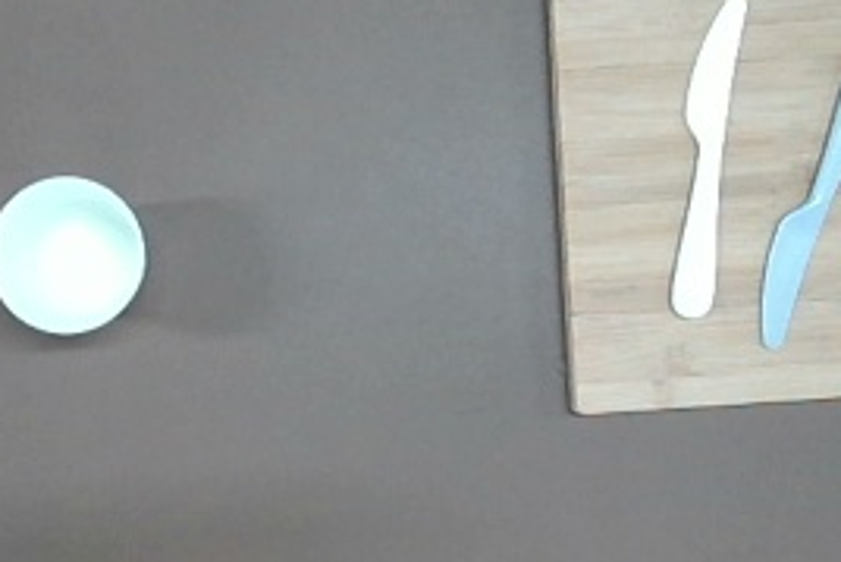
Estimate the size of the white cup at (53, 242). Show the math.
Real span ≈ 7.7 cm
Endpoints: (10, 199), (121, 310)
Span in the image = √((121 − 10)² + (310 − 199)²) = 157 px
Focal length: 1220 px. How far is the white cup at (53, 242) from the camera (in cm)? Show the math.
Distance = focal length × real span / span in the image = 1220 × 7.7 / 157 = 59.8 cm
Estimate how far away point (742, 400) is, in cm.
66.8
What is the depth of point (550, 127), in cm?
66.9
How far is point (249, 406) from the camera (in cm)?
68.2
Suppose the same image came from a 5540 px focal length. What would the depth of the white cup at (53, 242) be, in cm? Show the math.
Distance = focal length × real span / span in the image = 5540 × 7.7 / 157 = 271.7 cm
